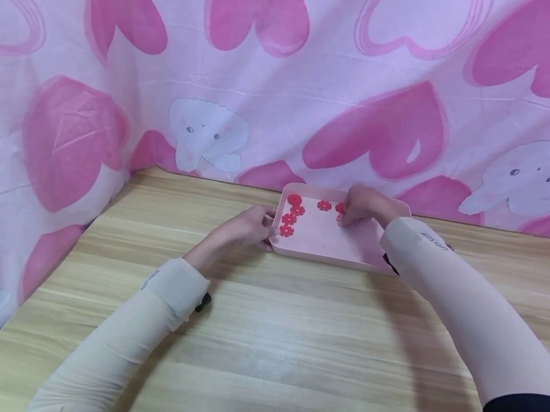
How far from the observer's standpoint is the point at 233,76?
43.8cm

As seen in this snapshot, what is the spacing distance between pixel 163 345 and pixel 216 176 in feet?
1.22

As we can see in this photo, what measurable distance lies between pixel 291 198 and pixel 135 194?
33.9 cm

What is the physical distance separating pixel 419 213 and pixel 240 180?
41.0cm

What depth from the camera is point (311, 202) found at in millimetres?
597

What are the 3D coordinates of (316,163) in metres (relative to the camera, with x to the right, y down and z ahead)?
(0.083, -0.094, 0.526)

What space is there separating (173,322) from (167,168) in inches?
16.11

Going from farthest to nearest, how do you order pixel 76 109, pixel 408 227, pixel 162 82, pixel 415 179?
pixel 415 179 > pixel 162 82 > pixel 76 109 > pixel 408 227

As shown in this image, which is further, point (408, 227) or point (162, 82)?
point (162, 82)

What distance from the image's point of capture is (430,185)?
0.53 metres

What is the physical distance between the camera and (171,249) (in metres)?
0.52

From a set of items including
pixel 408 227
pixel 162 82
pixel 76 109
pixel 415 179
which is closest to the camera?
pixel 408 227

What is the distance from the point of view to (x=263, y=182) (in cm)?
60.0

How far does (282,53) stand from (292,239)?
13.80 inches

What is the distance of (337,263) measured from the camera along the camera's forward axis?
49.8 centimetres

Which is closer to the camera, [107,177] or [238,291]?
[238,291]

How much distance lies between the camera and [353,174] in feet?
1.79

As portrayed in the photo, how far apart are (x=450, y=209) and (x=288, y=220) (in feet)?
1.14

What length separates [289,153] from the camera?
0.52 meters

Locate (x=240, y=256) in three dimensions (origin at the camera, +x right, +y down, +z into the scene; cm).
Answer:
(-6.4, 10.5, 50.0)

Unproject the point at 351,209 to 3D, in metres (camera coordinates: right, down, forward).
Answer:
(0.140, 0.007, 0.487)

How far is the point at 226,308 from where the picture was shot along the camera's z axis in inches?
17.27

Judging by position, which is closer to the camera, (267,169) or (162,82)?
(162,82)
